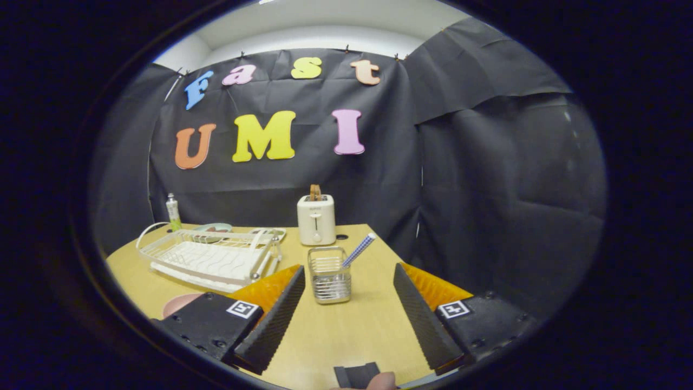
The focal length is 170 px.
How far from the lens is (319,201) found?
1.832 ft

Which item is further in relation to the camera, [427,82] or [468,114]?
[427,82]

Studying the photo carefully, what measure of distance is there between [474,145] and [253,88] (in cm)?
120.0

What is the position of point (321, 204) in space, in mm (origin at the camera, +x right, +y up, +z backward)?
(-95, -18, -543)

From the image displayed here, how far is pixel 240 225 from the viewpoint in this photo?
0.77 metres

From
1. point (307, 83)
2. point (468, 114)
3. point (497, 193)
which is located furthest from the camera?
point (307, 83)

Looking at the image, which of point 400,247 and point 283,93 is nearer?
point 283,93

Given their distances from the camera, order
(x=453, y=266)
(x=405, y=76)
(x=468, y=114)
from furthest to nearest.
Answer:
(x=405, y=76) > (x=453, y=266) > (x=468, y=114)

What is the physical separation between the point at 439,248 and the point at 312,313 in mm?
788

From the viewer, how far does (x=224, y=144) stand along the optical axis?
699 mm

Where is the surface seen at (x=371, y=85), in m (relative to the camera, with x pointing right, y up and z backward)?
(0.123, 0.818, -0.864)

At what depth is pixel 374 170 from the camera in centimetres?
92.7

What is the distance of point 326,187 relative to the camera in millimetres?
870

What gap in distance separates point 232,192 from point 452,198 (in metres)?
1.09

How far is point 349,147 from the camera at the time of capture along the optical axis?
876 millimetres

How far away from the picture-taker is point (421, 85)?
2.536 ft

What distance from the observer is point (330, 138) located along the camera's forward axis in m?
0.85

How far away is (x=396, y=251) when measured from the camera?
1.00 metres

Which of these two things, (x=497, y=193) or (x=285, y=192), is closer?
(x=497, y=193)

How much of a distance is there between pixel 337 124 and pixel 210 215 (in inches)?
35.45

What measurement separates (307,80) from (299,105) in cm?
22.2

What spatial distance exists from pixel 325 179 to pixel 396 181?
0.39 metres

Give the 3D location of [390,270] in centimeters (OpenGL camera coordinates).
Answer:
(9.3, -19.6, -38.5)
